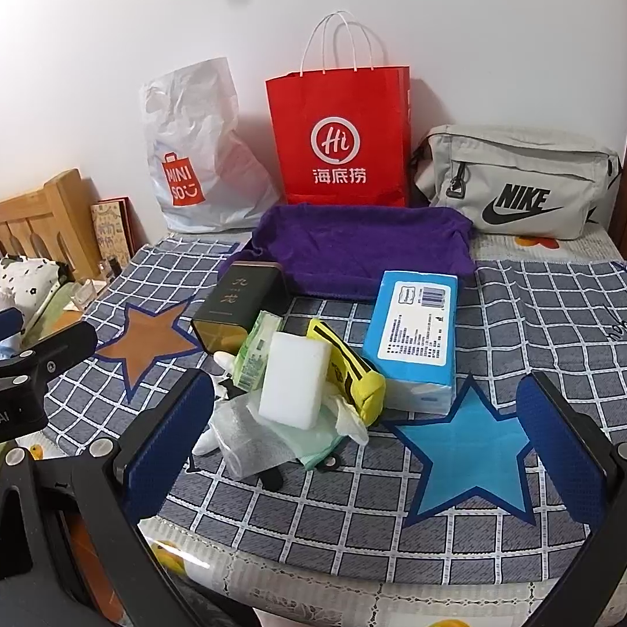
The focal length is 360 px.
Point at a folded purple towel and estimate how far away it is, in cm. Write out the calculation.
Pixel: (365, 244)
Edge pixels: (241, 250), (470, 256)
Span in pixels = sqrt((470 - 241)**2 + (256 - 250)**2) = 229 px
True span ~ 34.6 cm
Depth = focal length * true span / span in pixels = 360 * 34.6 / 229 = 54.4 cm
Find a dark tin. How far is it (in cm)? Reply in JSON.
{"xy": [237, 305], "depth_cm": 38.8}
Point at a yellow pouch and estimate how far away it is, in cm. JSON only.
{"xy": [353, 369], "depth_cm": 29.7}
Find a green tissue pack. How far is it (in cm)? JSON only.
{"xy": [257, 348], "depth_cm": 30.4}
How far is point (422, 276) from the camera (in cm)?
41.6
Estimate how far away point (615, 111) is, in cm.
55.2
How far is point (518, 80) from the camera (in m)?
0.567
